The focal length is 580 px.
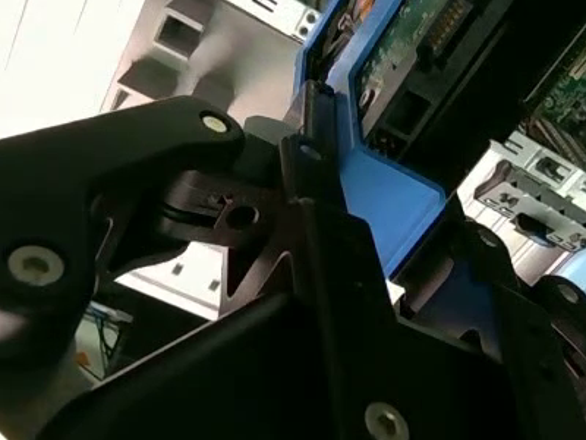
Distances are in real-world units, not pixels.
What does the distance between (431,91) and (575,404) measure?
0.229 ft

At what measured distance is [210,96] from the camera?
46.4 cm

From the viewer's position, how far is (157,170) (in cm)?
9.6

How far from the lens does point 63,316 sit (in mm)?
69

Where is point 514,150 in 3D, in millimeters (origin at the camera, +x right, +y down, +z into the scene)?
(118, -37, 299)

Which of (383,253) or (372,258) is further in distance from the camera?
(383,253)

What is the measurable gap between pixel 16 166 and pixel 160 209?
0.093 feet

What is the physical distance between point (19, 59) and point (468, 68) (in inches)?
17.51

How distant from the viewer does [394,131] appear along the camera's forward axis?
0.132m

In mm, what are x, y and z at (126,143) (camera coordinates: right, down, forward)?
(-27, -13, 95)

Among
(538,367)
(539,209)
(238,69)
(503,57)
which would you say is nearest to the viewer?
(538,367)

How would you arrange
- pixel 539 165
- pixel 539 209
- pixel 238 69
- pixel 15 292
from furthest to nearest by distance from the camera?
pixel 238 69 → pixel 539 209 → pixel 539 165 → pixel 15 292

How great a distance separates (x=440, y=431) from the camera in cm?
7.5

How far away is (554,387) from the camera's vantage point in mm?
85

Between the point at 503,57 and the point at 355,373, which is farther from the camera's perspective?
the point at 503,57

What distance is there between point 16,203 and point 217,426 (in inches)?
1.52

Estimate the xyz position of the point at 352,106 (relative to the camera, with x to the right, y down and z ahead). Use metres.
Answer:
(0.015, -0.029, 0.144)

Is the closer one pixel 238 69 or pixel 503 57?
pixel 503 57

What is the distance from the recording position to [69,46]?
1.514ft

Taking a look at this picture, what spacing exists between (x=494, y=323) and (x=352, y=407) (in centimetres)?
4.0

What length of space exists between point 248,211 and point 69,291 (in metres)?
0.048

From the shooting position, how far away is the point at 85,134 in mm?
93

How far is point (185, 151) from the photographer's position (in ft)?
0.330
